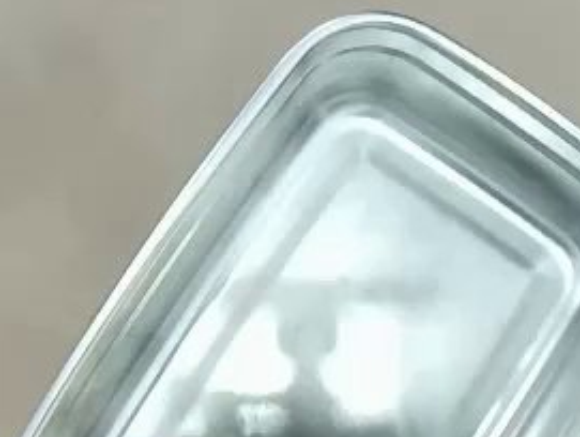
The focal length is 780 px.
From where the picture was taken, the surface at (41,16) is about 10 in away.
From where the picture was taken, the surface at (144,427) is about 10 in away.
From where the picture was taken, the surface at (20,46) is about 10 in away.
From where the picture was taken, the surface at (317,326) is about 10 in away.
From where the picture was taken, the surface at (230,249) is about 10 in away.
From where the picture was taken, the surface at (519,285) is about 10 in away.
